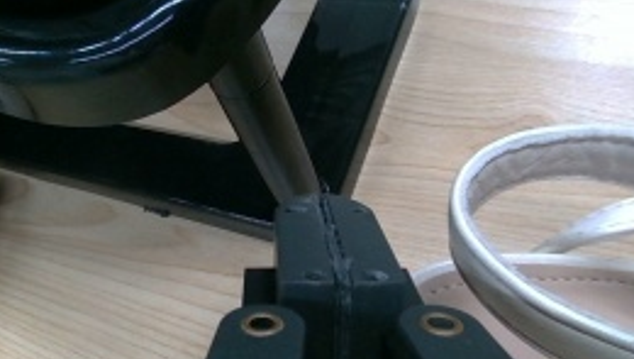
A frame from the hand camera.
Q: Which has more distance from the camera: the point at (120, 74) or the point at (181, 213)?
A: the point at (181, 213)
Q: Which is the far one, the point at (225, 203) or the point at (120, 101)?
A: the point at (225, 203)
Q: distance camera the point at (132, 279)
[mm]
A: ~192 millimeters
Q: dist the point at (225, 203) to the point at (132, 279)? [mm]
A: ~47 millimeters
